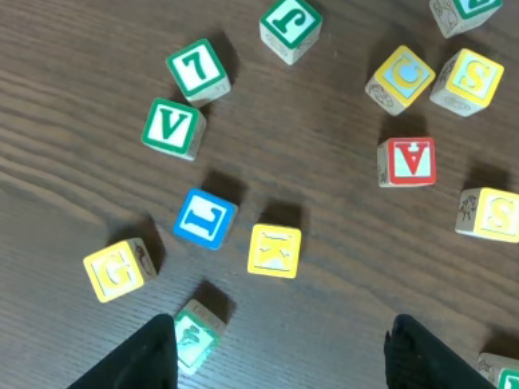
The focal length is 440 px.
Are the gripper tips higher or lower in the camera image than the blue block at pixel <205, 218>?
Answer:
Lower
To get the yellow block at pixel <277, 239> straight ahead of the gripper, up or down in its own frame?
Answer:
Down
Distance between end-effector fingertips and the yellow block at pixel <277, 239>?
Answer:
0.171 m
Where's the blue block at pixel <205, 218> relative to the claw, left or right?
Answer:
Left
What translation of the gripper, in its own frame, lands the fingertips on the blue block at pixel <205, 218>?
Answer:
0.045 m left, then 0.063 m down, then 0.160 m forward
